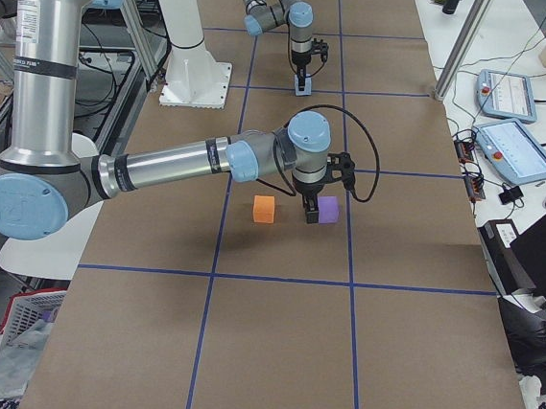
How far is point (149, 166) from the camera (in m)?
0.73
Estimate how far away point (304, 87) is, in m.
1.41
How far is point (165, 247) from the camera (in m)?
1.06
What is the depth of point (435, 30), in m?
1.88
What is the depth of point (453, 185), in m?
1.19
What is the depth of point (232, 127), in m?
1.34
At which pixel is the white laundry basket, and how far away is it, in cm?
(23, 309), 161.9 cm
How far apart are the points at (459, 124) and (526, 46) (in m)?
0.70
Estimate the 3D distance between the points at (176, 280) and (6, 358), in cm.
98.7
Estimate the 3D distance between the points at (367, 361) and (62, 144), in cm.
83.7
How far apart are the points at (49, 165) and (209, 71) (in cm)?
93.8
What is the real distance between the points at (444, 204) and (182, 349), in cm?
89.3
